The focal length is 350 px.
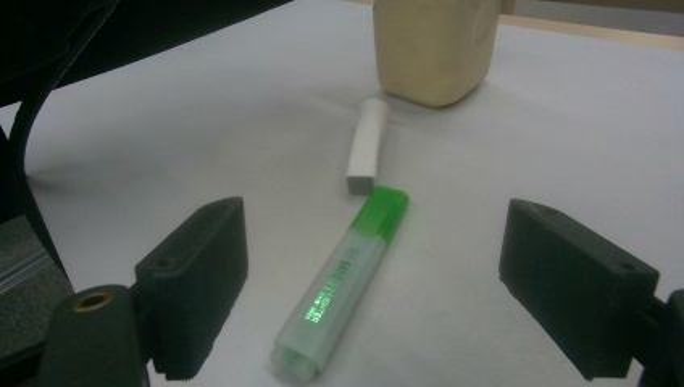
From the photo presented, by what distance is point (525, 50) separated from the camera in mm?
375

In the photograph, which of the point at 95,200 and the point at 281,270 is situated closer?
the point at 281,270

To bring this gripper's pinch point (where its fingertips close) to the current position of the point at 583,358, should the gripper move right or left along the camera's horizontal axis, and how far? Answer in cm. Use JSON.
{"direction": "right", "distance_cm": 4.1}

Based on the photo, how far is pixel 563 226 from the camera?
8.0cm

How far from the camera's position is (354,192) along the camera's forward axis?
0.777 feet

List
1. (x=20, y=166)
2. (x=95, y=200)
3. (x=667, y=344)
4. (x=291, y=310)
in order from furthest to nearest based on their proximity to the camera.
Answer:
(x=20, y=166)
(x=95, y=200)
(x=291, y=310)
(x=667, y=344)

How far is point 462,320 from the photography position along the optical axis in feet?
0.553

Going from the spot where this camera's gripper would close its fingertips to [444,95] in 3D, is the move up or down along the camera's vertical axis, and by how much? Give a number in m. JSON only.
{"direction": "up", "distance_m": 0.088}

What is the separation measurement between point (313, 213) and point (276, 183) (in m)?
0.045

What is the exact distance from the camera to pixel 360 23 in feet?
1.630

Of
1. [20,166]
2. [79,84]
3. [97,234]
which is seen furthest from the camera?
[79,84]

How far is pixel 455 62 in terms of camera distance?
274 mm

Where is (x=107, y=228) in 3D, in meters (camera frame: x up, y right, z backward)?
(-0.024, -0.164, -0.244)

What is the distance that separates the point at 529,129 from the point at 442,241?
13.6cm

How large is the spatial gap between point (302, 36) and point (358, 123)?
0.921ft

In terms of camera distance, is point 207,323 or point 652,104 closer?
point 207,323

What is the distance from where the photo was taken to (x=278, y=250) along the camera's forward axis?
213 millimetres

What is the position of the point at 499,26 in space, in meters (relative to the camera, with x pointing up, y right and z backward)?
(0.205, 0.194, -0.429)

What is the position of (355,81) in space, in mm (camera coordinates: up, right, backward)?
(117, 15, -366)

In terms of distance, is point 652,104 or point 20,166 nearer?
point 652,104

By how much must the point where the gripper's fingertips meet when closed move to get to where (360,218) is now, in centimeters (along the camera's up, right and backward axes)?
(-0.8, 0.2, -9.3)

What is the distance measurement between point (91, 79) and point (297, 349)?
47.8 centimetres

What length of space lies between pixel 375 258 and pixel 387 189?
52 millimetres

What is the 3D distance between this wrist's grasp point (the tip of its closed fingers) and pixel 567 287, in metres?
0.056

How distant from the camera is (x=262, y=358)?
0.166 m

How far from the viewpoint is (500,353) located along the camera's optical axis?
155 mm

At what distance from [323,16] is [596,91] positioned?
38.6 cm
